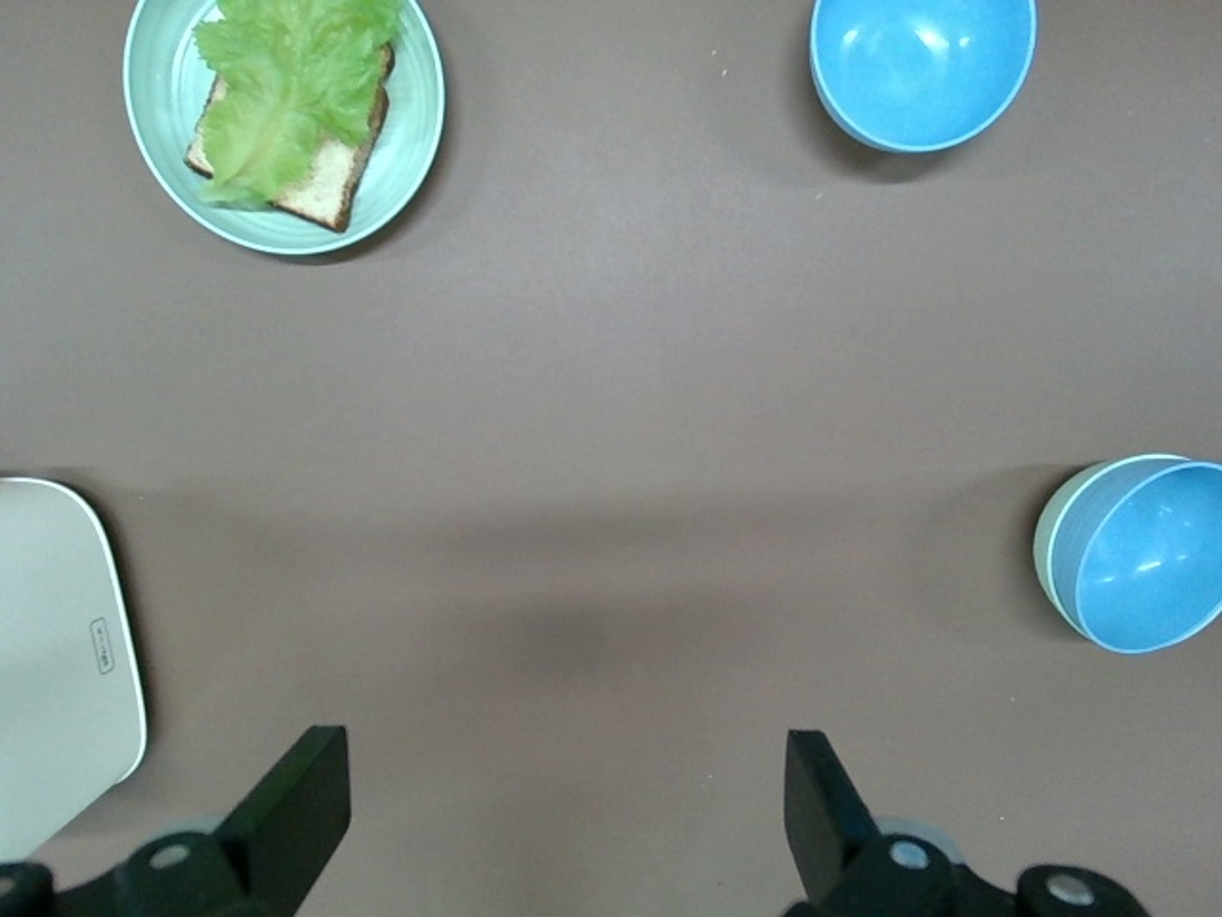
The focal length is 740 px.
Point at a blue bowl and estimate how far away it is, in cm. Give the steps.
Location: (1152, 558)
Edges: (1127, 459), (1127, 654)
Apparent size = 654 − 459 = 195 px
Physical size ≈ 13.0 cm
Depth = focal length × physical size / apparent size = 740 × 13.0 / 195 = 49.3 cm
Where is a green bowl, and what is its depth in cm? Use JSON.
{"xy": [1045, 547], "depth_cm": 49.8}
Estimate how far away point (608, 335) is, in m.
0.503
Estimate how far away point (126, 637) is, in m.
0.521
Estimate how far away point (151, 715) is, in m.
0.548
